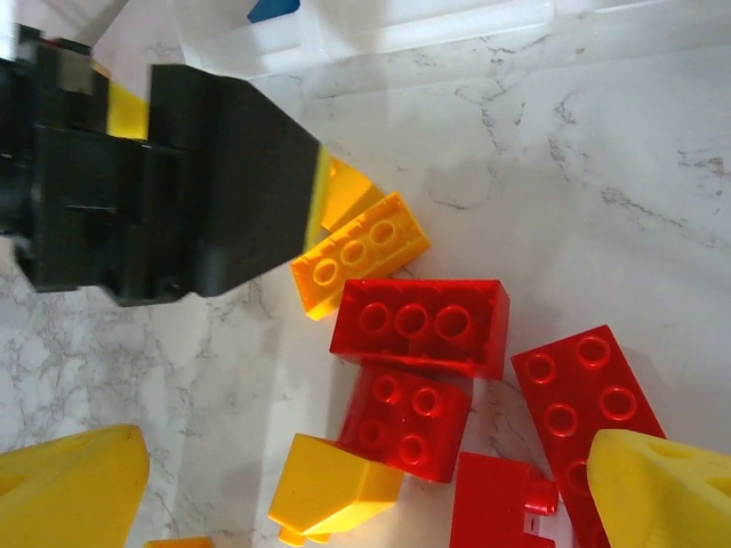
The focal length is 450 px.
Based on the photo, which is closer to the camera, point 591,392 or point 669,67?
point 591,392

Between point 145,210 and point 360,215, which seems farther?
point 360,215

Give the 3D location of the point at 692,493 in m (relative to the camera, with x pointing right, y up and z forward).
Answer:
(0.048, -0.032, 0.065)

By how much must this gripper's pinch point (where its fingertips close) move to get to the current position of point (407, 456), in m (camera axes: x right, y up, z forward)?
(0.013, -0.022, 0.054)

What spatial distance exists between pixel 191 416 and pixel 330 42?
0.699ft

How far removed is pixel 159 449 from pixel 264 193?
16.9 centimetres

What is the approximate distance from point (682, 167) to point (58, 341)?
1.234ft

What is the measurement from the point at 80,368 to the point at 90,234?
0.219 metres

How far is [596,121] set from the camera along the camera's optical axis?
189mm

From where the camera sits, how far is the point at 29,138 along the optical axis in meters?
0.119

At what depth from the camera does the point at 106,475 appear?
81mm

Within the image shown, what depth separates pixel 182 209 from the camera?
0.121 metres

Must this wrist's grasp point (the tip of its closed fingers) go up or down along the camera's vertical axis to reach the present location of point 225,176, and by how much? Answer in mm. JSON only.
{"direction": "up", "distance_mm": 63}

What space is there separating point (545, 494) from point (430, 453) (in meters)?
0.038

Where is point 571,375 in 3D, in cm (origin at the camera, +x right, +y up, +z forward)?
(6.2, -2.9, 13.5)

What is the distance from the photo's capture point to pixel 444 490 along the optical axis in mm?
158

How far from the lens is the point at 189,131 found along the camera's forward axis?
11.5 cm

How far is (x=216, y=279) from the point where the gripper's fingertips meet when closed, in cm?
6.5

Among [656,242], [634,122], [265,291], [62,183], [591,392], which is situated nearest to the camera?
[62,183]

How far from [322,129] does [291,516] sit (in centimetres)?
21.1

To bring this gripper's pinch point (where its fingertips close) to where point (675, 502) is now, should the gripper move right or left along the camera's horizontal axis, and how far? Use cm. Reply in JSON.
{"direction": "right", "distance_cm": 4.7}

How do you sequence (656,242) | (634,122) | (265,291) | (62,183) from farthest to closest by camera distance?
(265,291) → (634,122) → (656,242) → (62,183)

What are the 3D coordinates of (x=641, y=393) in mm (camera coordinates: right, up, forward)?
(78, -33, 126)

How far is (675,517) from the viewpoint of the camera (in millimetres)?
69

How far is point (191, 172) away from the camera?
119mm

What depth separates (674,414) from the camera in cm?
13.6

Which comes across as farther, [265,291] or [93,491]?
[265,291]
